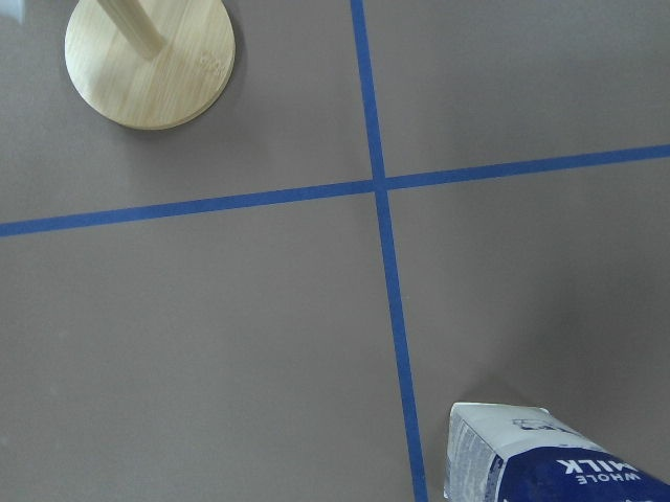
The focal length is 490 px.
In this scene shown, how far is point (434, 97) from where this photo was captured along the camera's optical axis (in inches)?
15.14

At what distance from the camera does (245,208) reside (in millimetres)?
377

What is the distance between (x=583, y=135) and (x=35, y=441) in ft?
1.596

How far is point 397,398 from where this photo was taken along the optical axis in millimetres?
373

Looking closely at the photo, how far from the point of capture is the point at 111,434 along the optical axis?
36.7 centimetres

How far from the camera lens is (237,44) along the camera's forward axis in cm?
38.4

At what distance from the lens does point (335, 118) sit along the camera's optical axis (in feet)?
1.253

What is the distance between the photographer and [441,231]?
0.380m

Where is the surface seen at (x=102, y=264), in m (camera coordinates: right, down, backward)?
(-0.179, 0.008, -0.373)

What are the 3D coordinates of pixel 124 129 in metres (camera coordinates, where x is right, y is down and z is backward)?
(-0.164, -0.097, -0.378)

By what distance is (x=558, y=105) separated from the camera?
386mm

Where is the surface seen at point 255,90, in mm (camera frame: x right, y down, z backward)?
(-62, -128, -382)

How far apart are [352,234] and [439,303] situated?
0.086 metres

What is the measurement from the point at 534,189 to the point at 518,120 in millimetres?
56

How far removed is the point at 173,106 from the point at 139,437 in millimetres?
253

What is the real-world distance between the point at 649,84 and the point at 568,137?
8.1cm

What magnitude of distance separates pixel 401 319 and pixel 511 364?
9.2 centimetres

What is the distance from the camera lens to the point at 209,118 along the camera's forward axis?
38.0 cm
